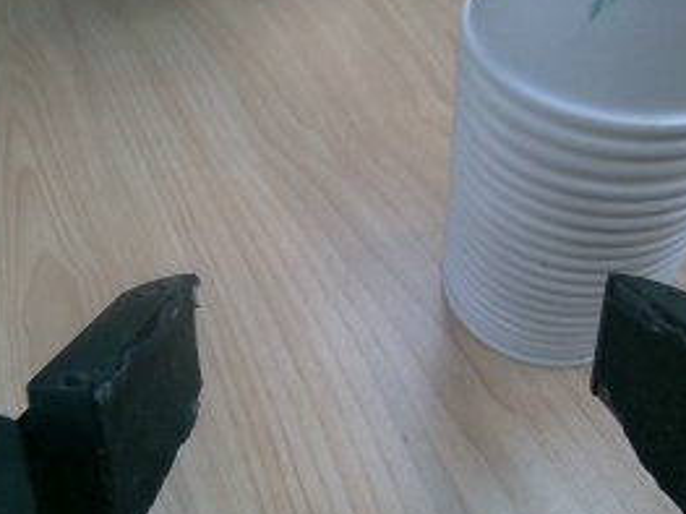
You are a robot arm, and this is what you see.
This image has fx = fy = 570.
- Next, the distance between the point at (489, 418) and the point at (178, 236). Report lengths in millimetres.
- That's roughly 142 millimetres.
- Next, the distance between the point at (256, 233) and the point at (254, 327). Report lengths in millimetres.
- That's roughly 45 millimetres.
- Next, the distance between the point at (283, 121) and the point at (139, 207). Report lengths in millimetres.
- That's roughly 78 millimetres.
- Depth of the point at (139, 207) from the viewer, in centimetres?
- It's 24.9 centimetres away.
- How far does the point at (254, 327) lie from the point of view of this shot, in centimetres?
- Around 20.6 centimetres.
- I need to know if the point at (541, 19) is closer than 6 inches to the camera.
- Yes
